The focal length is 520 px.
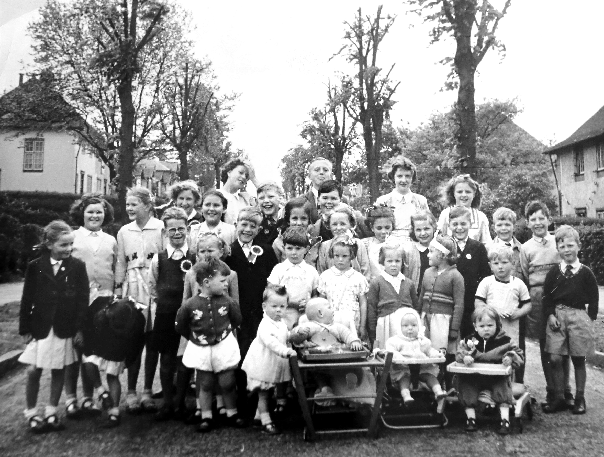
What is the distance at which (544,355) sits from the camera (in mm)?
4703

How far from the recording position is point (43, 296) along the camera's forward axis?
158 inches

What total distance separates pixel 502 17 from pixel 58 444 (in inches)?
418

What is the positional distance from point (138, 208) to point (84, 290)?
932 mm

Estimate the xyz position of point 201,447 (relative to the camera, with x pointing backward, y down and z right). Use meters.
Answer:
(-3.56, 1.50, -0.69)

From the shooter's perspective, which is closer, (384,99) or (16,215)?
(16,215)

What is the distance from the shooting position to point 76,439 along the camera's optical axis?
12.1 ft

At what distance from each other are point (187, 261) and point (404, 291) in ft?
6.11

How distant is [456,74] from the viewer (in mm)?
10680

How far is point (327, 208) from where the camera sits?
5.12 metres

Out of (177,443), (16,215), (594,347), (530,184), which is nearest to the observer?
(177,443)

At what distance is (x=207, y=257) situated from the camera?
4.15m

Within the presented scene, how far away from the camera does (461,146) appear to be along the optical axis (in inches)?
384

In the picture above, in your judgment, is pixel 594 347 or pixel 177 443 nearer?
pixel 177 443

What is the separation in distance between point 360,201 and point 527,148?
17.9 m

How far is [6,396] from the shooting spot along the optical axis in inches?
196

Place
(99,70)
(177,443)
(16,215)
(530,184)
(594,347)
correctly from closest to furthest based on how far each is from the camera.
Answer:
1. (177,443)
2. (594,347)
3. (16,215)
4. (99,70)
5. (530,184)

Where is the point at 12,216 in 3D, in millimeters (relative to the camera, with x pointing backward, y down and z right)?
(-6766, -153, -3772)

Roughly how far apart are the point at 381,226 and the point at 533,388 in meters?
2.32

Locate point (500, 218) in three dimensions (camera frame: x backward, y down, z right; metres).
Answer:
(-5.06, -0.10, 1.93)

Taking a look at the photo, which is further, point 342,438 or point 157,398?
point 157,398

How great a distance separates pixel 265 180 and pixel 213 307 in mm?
1769

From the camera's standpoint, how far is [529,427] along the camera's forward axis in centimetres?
399
